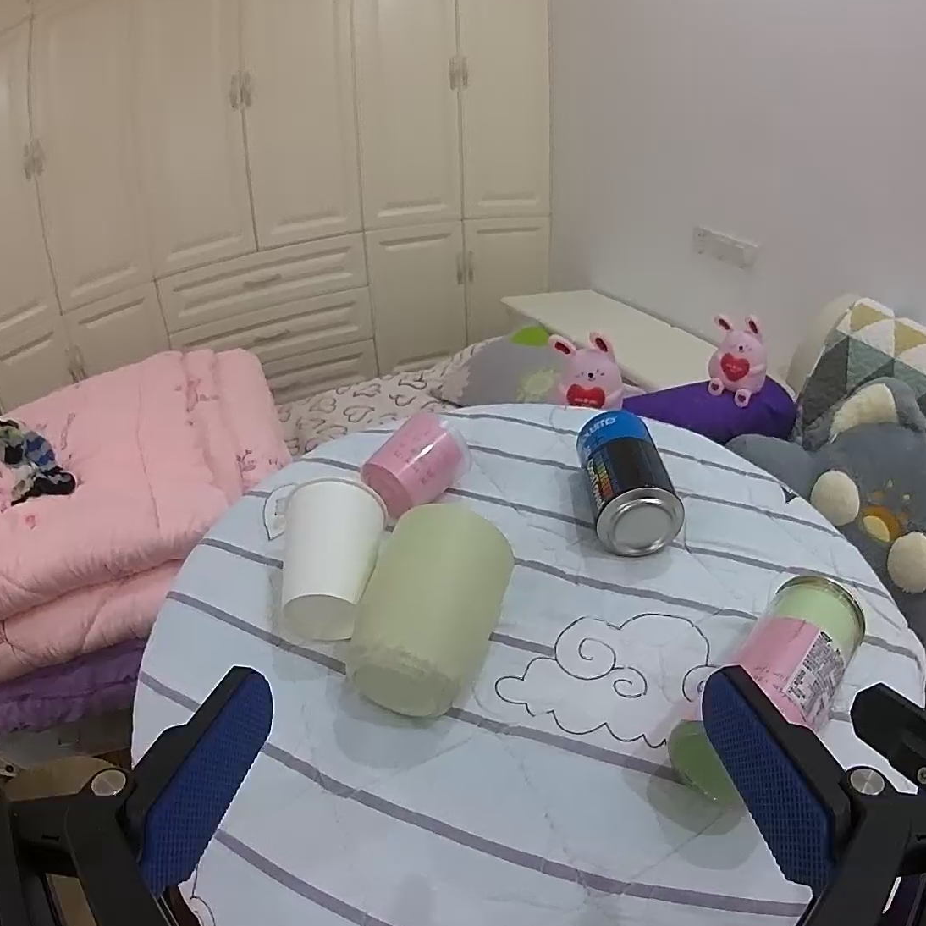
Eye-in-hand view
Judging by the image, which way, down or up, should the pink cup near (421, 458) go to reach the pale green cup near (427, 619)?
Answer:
down
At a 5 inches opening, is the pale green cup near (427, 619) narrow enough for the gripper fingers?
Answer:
yes
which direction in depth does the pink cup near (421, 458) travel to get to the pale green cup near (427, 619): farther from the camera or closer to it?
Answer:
closer
